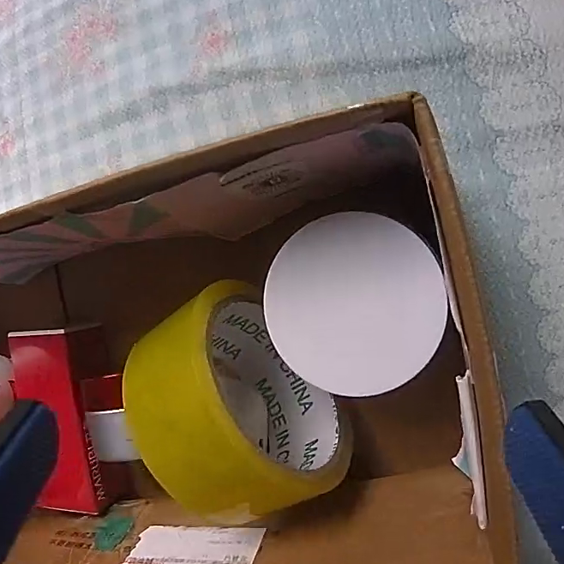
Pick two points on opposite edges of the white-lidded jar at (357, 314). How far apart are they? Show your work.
Physical size ~ 6.8 cm
Edge pixels: (341, 213), (371, 396)
Size in the image = sqrt((371 - 341)**2 + (396 - 213)**2) = 185 px
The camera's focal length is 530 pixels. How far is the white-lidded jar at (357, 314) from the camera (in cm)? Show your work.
Depth = focal length * physical size / size in the image = 530 * 6.8 / 185 = 19.5 cm
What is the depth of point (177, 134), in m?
0.268
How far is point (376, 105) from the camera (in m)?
0.140
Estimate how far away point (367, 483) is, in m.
0.225
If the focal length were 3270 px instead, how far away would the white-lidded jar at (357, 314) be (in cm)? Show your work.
Depth = focal length * physical size / size in the image = 3270 * 6.8 / 185 = 120.2 cm
